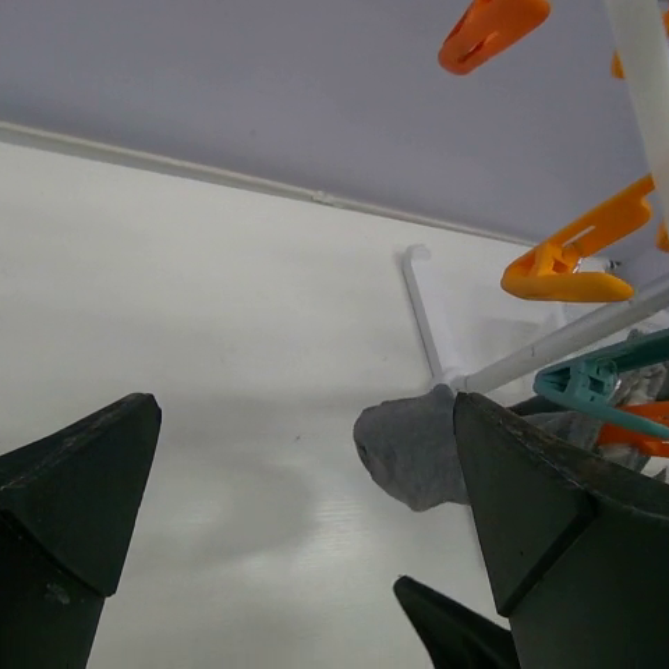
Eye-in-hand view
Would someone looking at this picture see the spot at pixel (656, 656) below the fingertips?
Yes.
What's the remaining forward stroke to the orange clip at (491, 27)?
0.108 metres in the pointing direction.
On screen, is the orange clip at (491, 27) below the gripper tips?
No.
